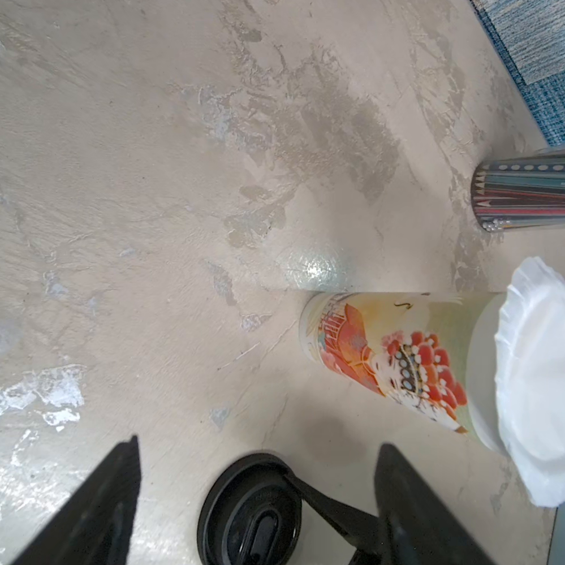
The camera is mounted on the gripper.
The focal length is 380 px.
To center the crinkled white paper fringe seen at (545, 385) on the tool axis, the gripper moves 14.4 centimeters to the right and 5.4 centimeters down.
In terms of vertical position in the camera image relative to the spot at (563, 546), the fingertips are further up.
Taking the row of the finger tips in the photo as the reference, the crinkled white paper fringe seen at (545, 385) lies above it.
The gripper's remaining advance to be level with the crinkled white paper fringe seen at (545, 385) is 7.8 centimeters.
